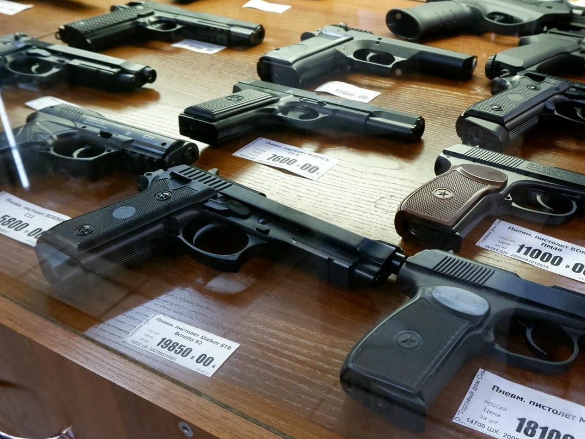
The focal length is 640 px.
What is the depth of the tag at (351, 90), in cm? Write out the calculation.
Endpoints: (315, 89), (380, 94)
Real span ≈ 6.6 cm
Span in pixels = √((380 − 315)² + (94 − 89)²) = 65 px
Depth = focal length × real span / span in pixels = 640 × 6.6 / 65 = 65.0 cm
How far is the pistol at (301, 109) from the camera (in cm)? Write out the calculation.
Endpoints: (178, 118), (422, 116)
Real span ≈ 22.0 cm
Span in pixels = √((422 − 178)² + (118 − 116)²) = 244 px
Depth = focal length × real span / span in pixels = 640 × 22.0 / 244 = 57.7 cm
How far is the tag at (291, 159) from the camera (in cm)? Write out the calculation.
Endpoints: (244, 145), (329, 170)
Real span ≈ 7.4 cm
Span in pixels = √((329 − 244)² + (170 − 145)²) = 89 px
Depth = focal length × real span / span in pixels = 640 × 7.4 / 89 = 53.2 cm
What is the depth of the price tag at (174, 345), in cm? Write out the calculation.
Endpoints: (137, 326), (225, 361)
Real span ≈ 5.5 cm
Span in pixels = √((225 − 137)² + (361 − 326)²) = 95 px
Depth = focal length × real span / span in pixels = 640 × 5.5 / 95 = 37.1 cm
